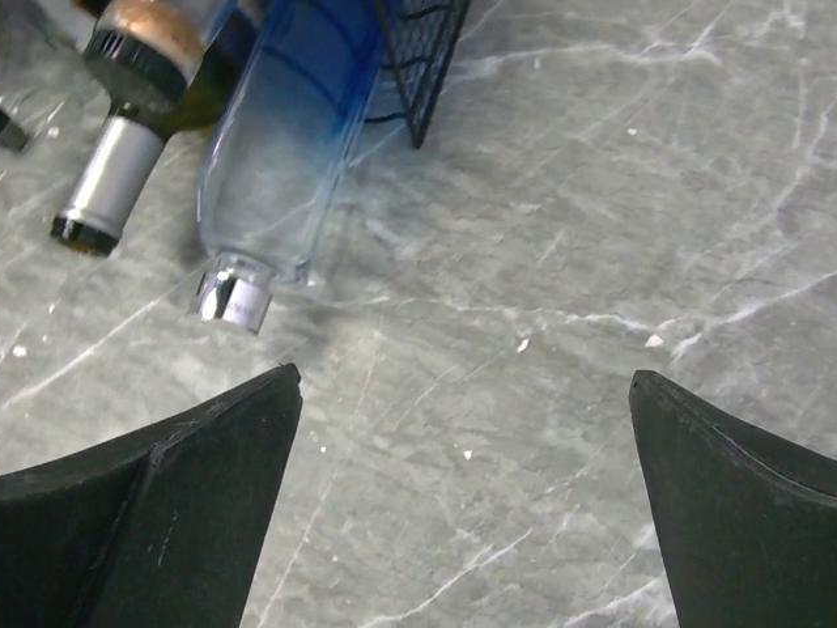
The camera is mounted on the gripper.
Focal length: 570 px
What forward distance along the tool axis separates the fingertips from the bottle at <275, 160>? 147 millimetres
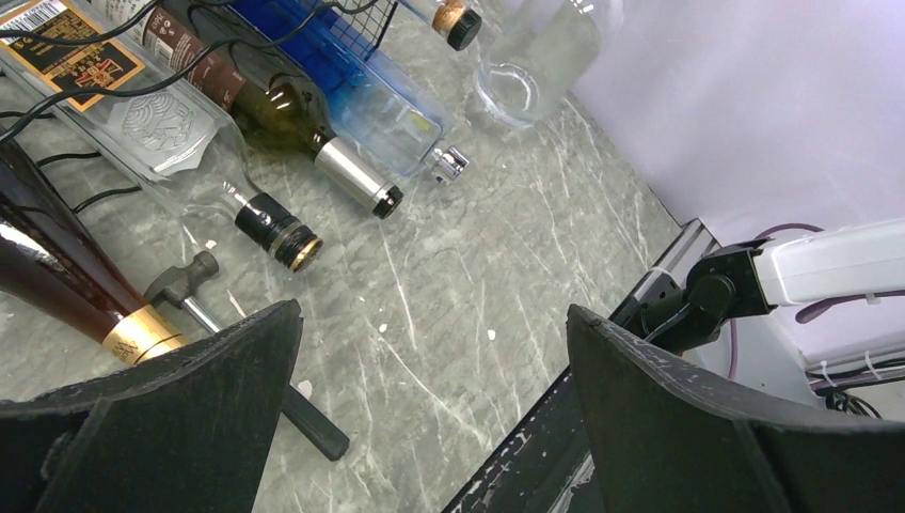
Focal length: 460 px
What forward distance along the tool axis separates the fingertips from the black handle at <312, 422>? 27 millimetres
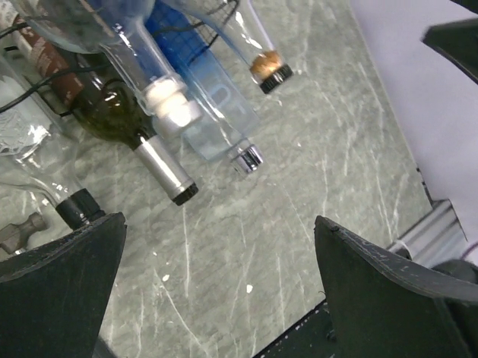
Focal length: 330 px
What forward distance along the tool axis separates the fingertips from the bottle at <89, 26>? 126 millimetres
